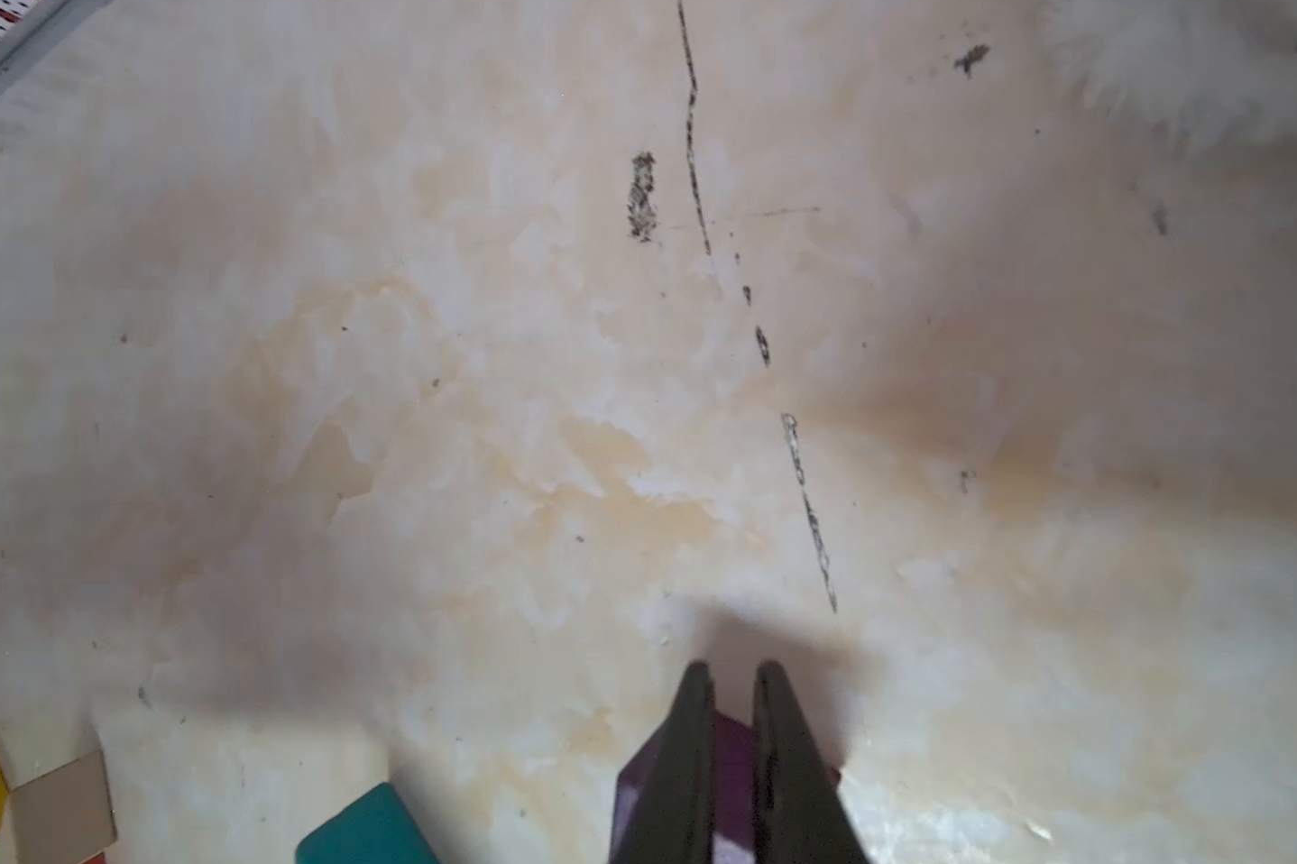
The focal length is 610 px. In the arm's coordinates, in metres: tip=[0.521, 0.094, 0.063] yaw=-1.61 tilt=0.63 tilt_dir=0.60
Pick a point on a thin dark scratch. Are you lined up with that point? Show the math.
Thin dark scratch: pixel (791, 427)
Where the gripper would land if it went straight down: (807, 605)
Error right in the picture ≈ -0.003 m
Error up in the picture ≈ 0.038 m
Picture right, in the arm's axes = (cos(yaw), sin(yaw)) = (cos(-1.61), sin(-1.61)) = (-0.039, -0.999)
Picture up, in the arm's axes = (-sin(yaw), cos(yaw)) = (0.999, -0.039)
Move = error right * picture right + error up * picture up = -0.003 * (-0.039, -0.999) + 0.038 * (0.999, -0.039) = (0.038, 0.002) m
Goal = tip + move = (0.521, 0.094) + (0.038, 0.002) = (0.559, 0.096) m
Length of the move = sqrt(0.038^2 + 0.002^2) = 0.038 m
Lined up (within 0.02 m)? 0.038 >= 0.02, so no
